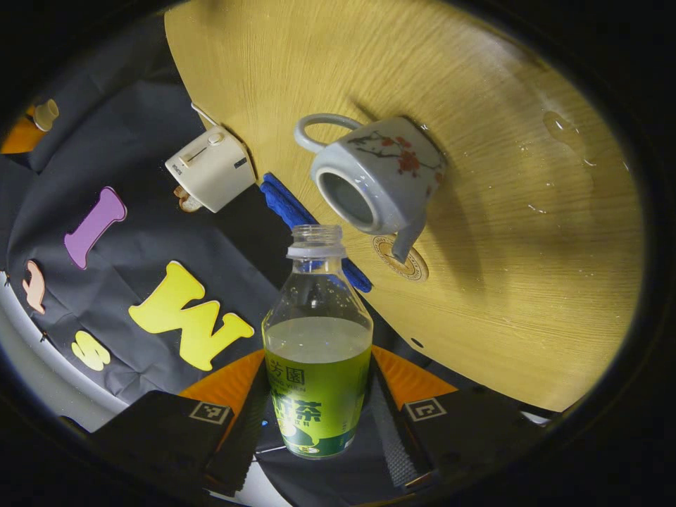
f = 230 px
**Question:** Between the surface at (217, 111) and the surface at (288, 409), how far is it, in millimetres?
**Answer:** 508 millimetres

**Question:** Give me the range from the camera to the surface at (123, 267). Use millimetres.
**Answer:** 435 millimetres

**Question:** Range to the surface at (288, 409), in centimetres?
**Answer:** 9.2 centimetres

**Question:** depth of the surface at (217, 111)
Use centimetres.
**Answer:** 30.9 centimetres

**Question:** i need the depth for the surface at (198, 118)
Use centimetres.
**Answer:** 44.1 centimetres

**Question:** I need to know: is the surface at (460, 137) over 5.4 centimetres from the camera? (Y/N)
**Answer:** Y

